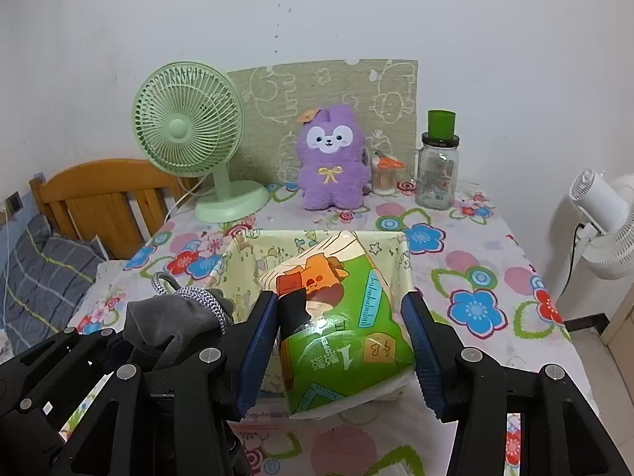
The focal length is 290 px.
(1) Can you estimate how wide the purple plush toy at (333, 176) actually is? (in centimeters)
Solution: I'd put it at 12.3 cm.
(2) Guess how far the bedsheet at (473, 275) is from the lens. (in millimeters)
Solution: Estimated at 387 mm.
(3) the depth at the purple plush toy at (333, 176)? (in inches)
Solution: Somewhere near 21.5 in.
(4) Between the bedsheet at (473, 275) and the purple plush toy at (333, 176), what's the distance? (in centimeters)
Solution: I'd say 30.6 cm.
